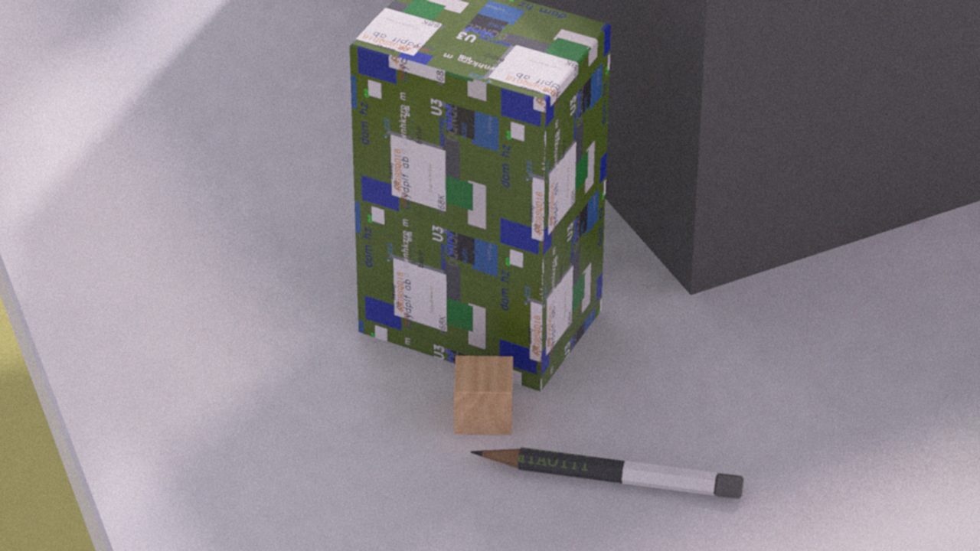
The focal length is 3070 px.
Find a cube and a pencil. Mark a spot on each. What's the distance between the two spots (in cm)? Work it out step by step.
Cube: at (483, 395), depth: about 132.5 cm
Pencil: at (619, 471), depth: about 131.0 cm
Offset in the image plane: about 6.6 cm
Depth offset = 132.5 - 131.0 = 1.5 cm
Straight-line distance = sqrt(offset in the image plane^2 + depth offset^2) = sqrt(6.6^2 + 1.5^2) = 6.8 cm
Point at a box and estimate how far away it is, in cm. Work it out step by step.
Position in the image: (480, 179)
Opposite edges: (354, 190), (605, 198)
Size in the image = sqrt((605 - 354)^2 + (198 - 190)^2) = 251 px
True size: about 11.2 cm
Distance from the camera = focal length * true size / size in the image = 3070 * 11.2 / 251 = 137.0 cm
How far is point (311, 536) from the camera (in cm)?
129.0
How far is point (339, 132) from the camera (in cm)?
151.5
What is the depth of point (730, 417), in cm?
134.9
